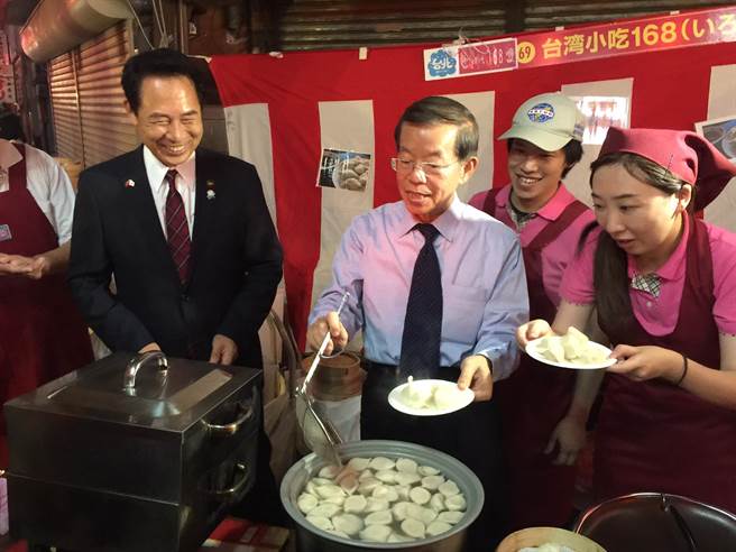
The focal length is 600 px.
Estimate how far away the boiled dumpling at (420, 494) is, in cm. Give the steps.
Edges: (408, 495), (431, 495)
Real size ≈ 6.2 cm
Size in pixels = 431 - 408 = 23 px
Distance = focal length · real size / size in pixels = 600 · 6.2 / 23 = 161.7 cm
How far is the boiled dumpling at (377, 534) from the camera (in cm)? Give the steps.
Edges: (360, 533), (390, 533)
Real size ≈ 7.7 cm
Size in pixels = 390 - 360 = 30 px
Distance = focal length · real size / size in pixels = 600 · 7.7 / 30 = 154.0 cm
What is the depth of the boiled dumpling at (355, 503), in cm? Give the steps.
Edges: (342, 504), (368, 504)
Real size ≈ 7.0 cm
Size in pixels = 368 - 342 = 26 px
Distance = focal length · real size / size in pixels = 600 · 7.0 / 26 = 161.5 cm
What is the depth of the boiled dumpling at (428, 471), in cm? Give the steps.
Edges: (416, 470), (440, 473)
Real size ≈ 7.0 cm
Size in pixels = √((440 - 416)² + (473 - 470)²) = 24 px
Distance = focal length · real size / size in pixels = 600 · 7.0 / 24 = 175.0 cm
